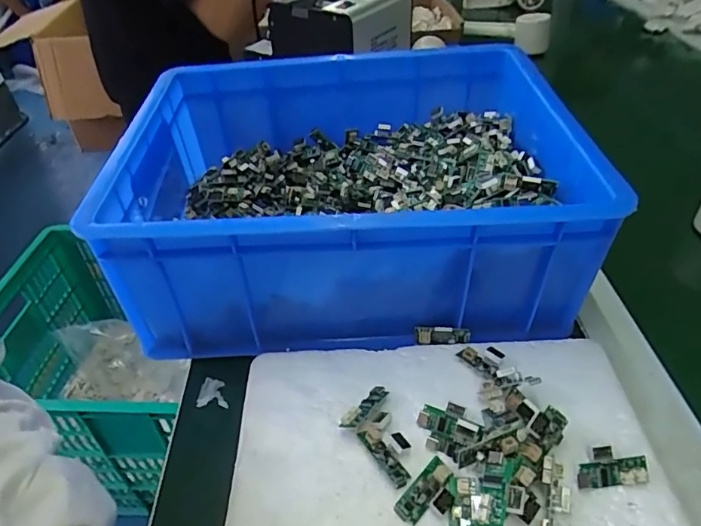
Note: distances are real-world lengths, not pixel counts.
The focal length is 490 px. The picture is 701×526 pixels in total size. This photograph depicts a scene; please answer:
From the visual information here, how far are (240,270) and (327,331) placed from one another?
8.6cm

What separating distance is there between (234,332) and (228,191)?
5.33 inches

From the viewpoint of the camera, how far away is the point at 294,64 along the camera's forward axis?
1.500 feet

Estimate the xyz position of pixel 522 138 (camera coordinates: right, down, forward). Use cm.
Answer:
(15.6, -11.3, 44.7)

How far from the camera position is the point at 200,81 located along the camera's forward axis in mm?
478

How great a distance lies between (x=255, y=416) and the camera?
32.5 centimetres

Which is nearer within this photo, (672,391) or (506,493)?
(506,493)

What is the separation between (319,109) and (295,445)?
0.319 meters

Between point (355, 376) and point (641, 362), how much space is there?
20.3cm

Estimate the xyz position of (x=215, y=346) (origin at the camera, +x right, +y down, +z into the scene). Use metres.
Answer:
(-0.099, 0.061, 0.362)

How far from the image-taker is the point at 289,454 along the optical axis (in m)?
0.303

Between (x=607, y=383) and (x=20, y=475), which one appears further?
(x=607, y=383)

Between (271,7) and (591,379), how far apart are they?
50.5 cm

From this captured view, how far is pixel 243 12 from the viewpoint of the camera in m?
0.770

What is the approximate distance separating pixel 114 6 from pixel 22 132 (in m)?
1.713

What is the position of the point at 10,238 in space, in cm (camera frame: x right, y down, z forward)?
(-144.0, -10.4, 209.1)

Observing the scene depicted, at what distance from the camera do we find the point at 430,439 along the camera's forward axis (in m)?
0.295

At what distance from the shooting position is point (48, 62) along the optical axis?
121.1 centimetres

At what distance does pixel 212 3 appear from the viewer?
810 mm

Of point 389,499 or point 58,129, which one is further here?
point 58,129

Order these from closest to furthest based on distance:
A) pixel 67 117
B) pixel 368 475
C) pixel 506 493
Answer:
pixel 506 493, pixel 368 475, pixel 67 117

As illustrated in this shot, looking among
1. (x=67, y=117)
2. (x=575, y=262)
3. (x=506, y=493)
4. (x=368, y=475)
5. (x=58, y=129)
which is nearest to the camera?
(x=506, y=493)

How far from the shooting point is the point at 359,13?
516 mm
